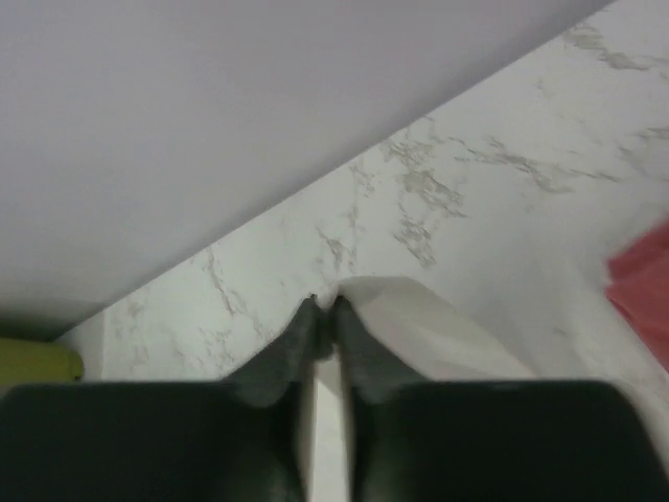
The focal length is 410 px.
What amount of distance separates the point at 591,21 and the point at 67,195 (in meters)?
0.470

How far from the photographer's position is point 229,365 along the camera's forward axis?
0.433 m

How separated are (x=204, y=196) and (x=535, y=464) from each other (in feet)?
1.413

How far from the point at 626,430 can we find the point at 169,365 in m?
0.521

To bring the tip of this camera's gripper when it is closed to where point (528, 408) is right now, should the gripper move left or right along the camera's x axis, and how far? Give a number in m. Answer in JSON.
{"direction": "right", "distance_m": 0.018}

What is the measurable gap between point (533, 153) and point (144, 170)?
1.092 ft

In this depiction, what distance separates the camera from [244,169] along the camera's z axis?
15.91 inches

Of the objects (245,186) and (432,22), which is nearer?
(432,22)

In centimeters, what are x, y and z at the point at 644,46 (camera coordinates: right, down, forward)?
(22.0, -14.5, 28.5)

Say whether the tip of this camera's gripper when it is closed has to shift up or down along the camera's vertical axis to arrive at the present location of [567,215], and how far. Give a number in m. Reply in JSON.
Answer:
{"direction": "up", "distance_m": 0.046}

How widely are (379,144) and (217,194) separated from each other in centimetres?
17.5

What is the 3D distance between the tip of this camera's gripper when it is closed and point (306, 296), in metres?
0.251

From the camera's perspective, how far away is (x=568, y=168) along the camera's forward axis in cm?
29.2

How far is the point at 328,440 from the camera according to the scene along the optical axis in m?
0.345

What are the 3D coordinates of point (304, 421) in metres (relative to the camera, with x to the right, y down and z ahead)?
(-0.007, 0.042, 0.101)

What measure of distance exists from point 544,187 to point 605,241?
57 mm

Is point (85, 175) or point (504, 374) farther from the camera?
point (85, 175)

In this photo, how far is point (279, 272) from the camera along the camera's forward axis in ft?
1.398

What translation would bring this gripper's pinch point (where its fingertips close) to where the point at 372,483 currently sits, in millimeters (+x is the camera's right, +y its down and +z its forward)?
(8, 17, -83)

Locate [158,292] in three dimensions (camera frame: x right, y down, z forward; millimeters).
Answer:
(-232, 54, 541)

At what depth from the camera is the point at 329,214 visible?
1.338ft

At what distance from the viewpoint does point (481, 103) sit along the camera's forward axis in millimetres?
345

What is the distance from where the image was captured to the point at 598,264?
0.267 meters

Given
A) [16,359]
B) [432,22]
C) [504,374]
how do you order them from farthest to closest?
[16,359], [432,22], [504,374]

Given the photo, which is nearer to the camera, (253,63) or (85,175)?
(253,63)

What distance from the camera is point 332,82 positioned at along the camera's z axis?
33.0 centimetres

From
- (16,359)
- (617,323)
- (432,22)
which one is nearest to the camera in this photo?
(617,323)
